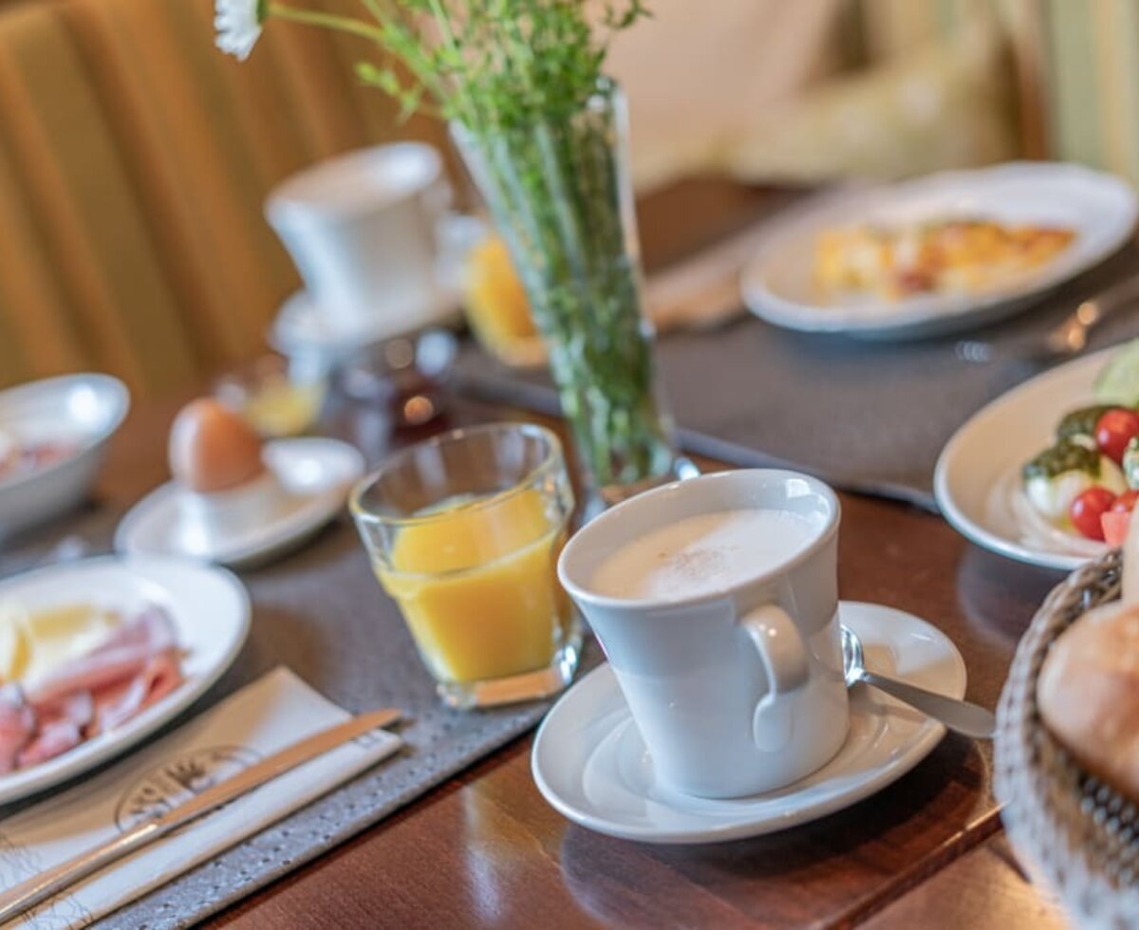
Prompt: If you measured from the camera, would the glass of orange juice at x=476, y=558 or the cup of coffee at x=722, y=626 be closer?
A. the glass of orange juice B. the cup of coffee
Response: B.

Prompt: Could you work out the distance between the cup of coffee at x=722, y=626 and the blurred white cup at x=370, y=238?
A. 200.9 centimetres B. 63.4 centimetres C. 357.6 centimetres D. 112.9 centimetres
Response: B.

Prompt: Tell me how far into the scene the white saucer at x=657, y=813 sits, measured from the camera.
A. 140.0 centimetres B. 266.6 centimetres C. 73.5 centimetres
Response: C.

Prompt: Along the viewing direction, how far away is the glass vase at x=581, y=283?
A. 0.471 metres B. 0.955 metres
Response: B.

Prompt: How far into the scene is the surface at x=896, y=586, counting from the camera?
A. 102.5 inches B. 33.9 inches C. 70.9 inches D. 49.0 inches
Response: B.

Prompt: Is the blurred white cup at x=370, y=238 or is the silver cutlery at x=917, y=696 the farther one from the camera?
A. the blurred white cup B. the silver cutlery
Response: A.

